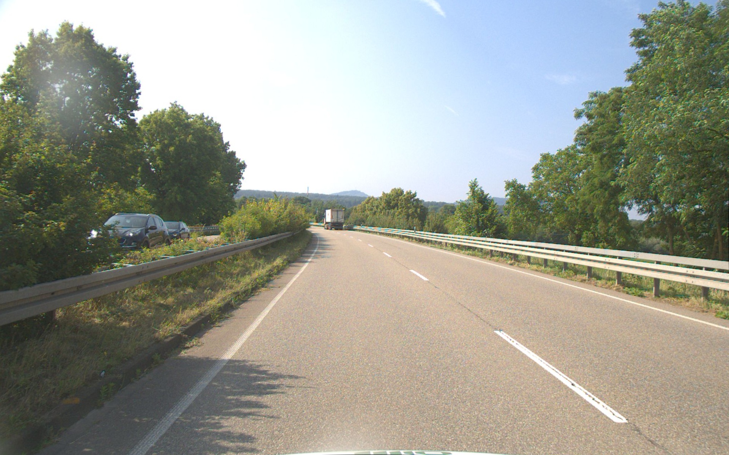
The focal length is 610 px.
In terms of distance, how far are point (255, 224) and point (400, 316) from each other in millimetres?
12911

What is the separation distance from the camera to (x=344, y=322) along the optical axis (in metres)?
9.59

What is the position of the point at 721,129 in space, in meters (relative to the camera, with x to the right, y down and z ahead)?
(15.03, -3.87, 26.25)

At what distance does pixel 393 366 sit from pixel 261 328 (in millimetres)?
2997

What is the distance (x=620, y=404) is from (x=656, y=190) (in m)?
24.5

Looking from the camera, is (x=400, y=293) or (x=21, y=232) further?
(x=400, y=293)

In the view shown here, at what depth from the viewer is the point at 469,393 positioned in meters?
5.61

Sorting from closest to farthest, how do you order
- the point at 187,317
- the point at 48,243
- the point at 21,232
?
the point at 21,232 < the point at 48,243 < the point at 187,317

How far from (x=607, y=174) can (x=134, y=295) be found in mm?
28593

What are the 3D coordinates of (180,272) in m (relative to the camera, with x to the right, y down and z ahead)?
(-3.69, 0.90, 11.87)

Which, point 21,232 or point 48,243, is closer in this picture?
point 21,232

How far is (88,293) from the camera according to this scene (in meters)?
7.10

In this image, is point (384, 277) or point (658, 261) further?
point (384, 277)

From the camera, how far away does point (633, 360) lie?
7103 millimetres

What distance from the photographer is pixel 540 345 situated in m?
7.89

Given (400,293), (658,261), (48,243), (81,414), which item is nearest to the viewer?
(81,414)

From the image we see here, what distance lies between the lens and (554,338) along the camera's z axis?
831cm

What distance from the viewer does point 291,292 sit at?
44.7 ft

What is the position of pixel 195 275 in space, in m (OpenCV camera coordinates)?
(-3.63, 1.03, 12.73)

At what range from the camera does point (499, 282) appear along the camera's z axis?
16.2 metres

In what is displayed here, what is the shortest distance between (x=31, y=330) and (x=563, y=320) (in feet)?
24.8

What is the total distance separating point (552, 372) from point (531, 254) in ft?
60.8

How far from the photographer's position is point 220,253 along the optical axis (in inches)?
584
